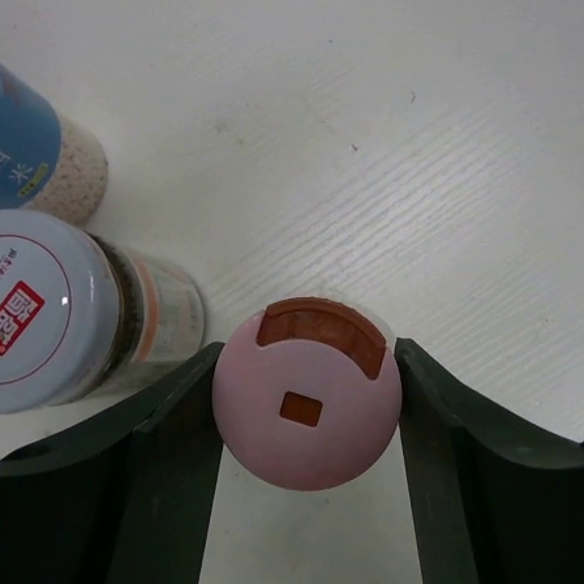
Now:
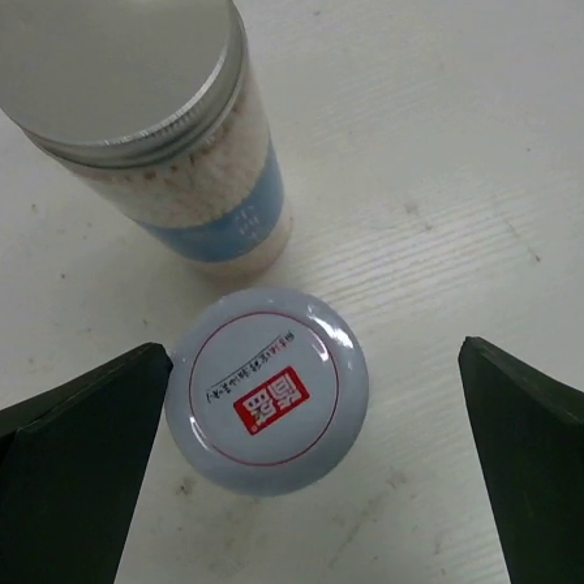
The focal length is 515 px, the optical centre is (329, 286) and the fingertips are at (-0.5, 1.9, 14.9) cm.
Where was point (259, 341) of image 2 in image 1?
out of view
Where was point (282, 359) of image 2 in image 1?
[11, 276]
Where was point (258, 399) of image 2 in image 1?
out of view
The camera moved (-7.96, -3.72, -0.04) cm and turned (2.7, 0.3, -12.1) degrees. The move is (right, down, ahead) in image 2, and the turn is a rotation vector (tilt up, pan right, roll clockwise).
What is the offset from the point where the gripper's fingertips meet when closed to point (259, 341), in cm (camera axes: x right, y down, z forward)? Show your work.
Match in image 1: out of view, so can't triangulate
Depth by eye ≈ 15.3 cm
Right of the camera = (x - centre x) · depth / focal length = (259 - 329) · 15.3 / 515 = -2.1 cm
Down from the camera = (y - centre y) · depth / focal length = (341 - 286) · 15.3 / 515 = 1.6 cm
Offset = (right, down, depth) - fingertips = (-2.1, 1.6, 15.3) - (-0.5, 1.9, 14.9) = (-1.6, -0.3, 0.4) cm
Would closing now pinch that exact spot? yes
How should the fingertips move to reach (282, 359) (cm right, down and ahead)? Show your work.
Match in image 1: (11, 276)
Lens distortion: small
Corrected for the turn = (11, 276) rotated by (-2.7, -0.3, 12.1) degrees = (15, 233)
Shift in x = 15 - 282 = -267 px
Pixels from centre = 15 - 329 = -314 px
Depth = (focal length · move right - pixels from centre · move ahead) / shift = (515 · (-7.96) - (-314) · (-0.04)) / (-267) = (-4099.4 - 12.56) / (-267) = -4111.96 / (-267) = 15.4 cm
Right of the camera = (x - centre x) · depth / focal length = (282 - 329) · 15.4 / 515 = -1.4 cm
Down from the camera = (y - centre y) · depth / focal length = (359 - 286) · 15.4 / 515 = 2.2 cm
Offset = (right, down, depth) - fingertips = (-1.4, 2.2, 15.4) - (-0.5, 1.9, 14.9) = (-0.9, 0.3, 0.5) cm
Would closing now pinch that exact spot? yes
